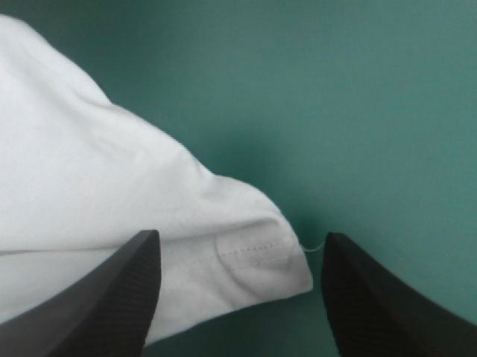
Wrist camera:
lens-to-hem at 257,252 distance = 138mm.
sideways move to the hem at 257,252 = 6mm to the right.
